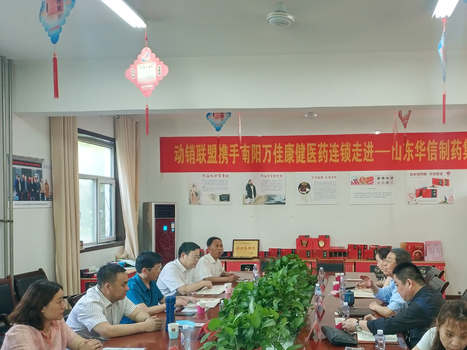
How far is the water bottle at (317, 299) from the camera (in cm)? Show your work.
Endpoints: (318, 283), (319, 312)
Physical span ≈ 27.4 cm
Apparent span = √((319 - 318)² + (312 - 283)²) = 29 px
Focal length ≈ 550 px
Distance from the camera = focal length × physical span / apparent span = 550 × 27.4 / 29 = 519.7 cm
